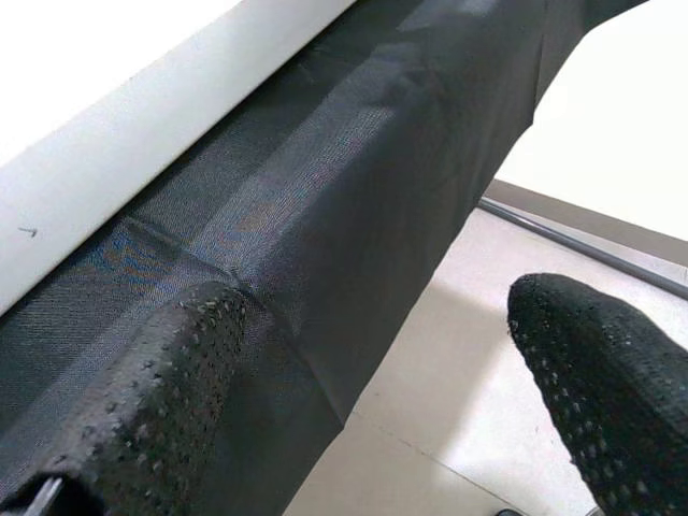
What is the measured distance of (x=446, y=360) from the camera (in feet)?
2.72

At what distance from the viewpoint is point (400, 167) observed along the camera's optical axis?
0.642 ft

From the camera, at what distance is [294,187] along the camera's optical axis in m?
0.16

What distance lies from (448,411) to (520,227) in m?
0.42

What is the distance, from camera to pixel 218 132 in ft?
0.60

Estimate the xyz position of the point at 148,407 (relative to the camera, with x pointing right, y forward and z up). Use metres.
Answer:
(-0.028, 0.061, -0.021)

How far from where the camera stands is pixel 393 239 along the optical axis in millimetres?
206

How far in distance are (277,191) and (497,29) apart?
18.3 cm

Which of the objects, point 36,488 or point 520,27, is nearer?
point 36,488

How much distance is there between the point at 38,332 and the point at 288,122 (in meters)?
0.12

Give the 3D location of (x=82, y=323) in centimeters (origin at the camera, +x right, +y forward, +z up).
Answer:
(-7.8, 12.7, -1.9)

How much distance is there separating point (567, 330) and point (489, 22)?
0.23 meters

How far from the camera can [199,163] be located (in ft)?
0.56

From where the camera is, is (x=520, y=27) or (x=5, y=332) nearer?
(x=5, y=332)

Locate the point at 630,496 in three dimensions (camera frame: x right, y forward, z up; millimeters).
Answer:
(41, 63, -35)

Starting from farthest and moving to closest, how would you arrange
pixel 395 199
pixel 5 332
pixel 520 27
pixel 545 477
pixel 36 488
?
pixel 545 477, pixel 520 27, pixel 395 199, pixel 5 332, pixel 36 488

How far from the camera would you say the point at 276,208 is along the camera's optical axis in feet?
0.51

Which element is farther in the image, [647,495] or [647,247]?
[647,247]

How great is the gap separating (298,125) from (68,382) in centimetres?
12.6

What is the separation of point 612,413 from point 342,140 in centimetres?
14.1

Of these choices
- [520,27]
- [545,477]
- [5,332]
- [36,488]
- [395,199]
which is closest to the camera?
[36,488]

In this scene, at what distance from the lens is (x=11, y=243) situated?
4.73 inches

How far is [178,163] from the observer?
17.1 cm
